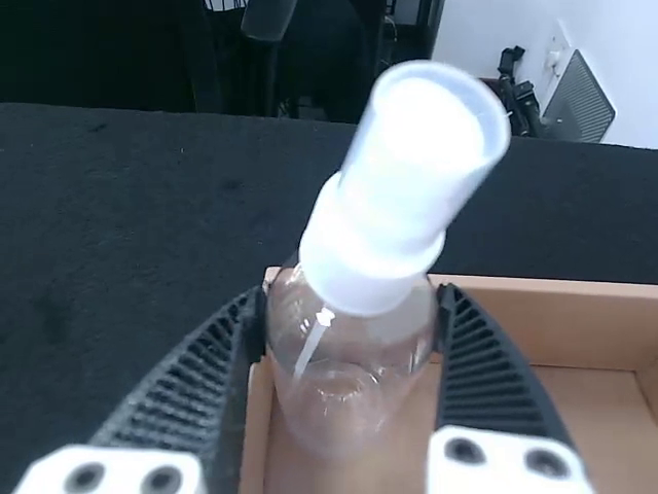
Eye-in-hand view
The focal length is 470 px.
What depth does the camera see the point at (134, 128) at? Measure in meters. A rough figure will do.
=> Approx. 0.28 meters
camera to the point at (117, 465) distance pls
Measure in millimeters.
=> Approx. 71 millimeters
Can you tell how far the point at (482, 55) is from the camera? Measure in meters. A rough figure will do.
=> Approx. 1.42 meters
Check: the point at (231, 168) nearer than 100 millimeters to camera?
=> No
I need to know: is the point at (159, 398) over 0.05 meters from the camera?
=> Yes
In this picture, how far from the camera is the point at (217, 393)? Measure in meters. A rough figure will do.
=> Approx. 0.09 meters
